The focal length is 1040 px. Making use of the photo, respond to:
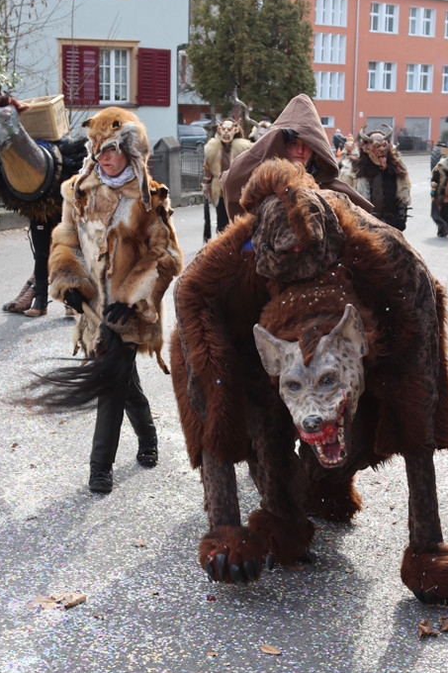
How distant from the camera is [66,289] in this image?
5.84 meters

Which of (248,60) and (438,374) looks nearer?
(438,374)

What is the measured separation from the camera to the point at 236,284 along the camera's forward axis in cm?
408

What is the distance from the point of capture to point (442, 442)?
4.30 metres

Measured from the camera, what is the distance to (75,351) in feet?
20.8

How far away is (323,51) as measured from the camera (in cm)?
5270

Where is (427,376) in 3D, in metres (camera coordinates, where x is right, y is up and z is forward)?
(0.79, -0.16, 4.03)

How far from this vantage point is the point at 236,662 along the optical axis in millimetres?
3777

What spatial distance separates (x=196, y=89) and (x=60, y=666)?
1539 inches

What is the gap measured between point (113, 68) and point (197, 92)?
1027cm

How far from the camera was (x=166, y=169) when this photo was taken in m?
25.3

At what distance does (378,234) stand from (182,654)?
1.74 meters

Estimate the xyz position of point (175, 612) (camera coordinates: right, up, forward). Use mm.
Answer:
(-197, -1120, 4210)

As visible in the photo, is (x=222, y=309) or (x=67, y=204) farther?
(x=67, y=204)

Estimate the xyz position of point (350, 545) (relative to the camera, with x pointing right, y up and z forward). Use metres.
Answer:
(0.60, -0.99, 4.92)

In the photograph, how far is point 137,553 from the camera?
15.9 ft

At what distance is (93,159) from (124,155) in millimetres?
170

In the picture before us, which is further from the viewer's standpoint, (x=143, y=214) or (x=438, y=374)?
(x=143, y=214)

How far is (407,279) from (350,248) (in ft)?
0.93

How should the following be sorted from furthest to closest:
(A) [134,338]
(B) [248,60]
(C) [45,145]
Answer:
(B) [248,60] > (C) [45,145] > (A) [134,338]

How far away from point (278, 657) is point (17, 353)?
18.7ft

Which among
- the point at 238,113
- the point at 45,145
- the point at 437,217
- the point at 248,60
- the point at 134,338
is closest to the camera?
the point at 134,338

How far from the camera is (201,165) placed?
2713cm
